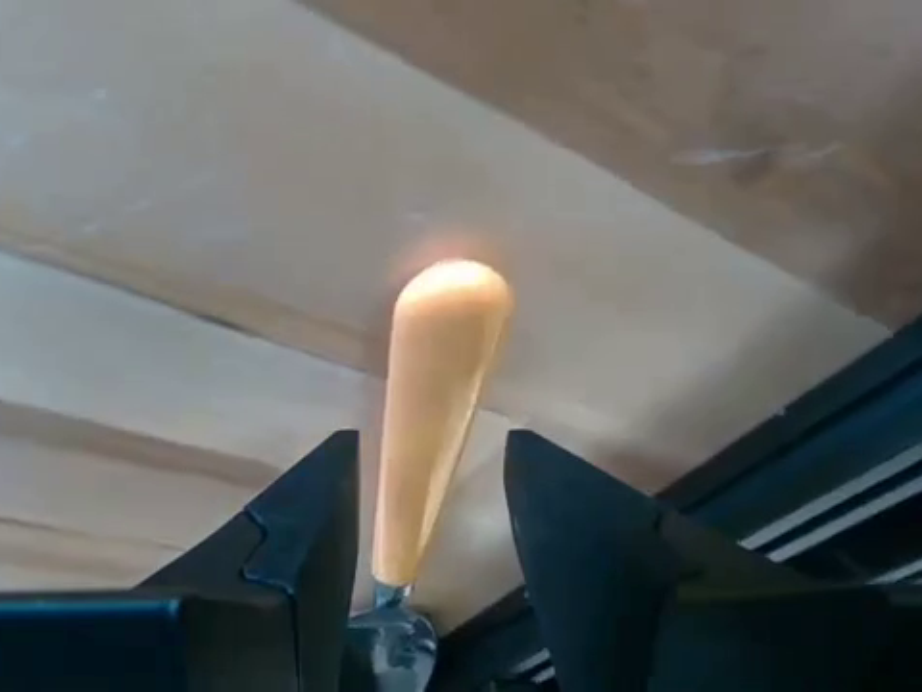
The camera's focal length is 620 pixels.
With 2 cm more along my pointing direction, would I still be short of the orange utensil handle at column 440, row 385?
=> No.
